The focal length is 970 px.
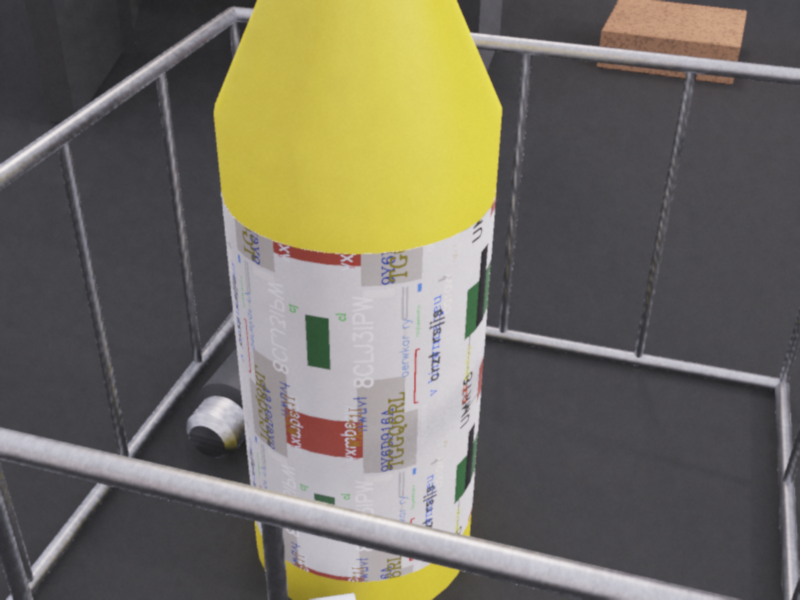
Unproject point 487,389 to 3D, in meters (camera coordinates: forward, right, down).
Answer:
(0.339, 0.031, 0.031)

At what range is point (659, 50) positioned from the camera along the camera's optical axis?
22.96 inches

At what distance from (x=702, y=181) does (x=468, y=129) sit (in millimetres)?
313

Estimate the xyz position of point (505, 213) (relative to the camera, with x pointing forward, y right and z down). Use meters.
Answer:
(0.445, 0.048, -0.040)

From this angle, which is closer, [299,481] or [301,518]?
[301,518]

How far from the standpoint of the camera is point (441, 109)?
188 mm

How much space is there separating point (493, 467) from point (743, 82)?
376 millimetres

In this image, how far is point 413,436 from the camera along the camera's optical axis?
0.23m

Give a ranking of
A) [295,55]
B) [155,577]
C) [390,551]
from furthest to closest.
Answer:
[155,577] → [295,55] → [390,551]

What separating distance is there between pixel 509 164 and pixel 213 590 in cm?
28.6

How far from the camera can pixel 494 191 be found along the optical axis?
214 millimetres

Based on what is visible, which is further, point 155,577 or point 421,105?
point 155,577

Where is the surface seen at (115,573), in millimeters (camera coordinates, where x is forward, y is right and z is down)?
(270, -79, 76)

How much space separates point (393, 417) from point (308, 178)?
62 millimetres

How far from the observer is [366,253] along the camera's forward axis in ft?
0.64

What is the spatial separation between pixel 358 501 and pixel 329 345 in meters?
0.05

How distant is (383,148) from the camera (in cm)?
18.5

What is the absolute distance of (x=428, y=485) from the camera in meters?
0.24

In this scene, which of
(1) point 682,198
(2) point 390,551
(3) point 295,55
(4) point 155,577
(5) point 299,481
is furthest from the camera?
(1) point 682,198

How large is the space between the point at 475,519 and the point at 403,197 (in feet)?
0.43

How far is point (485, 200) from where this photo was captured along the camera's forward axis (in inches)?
8.17

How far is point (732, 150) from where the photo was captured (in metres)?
0.50
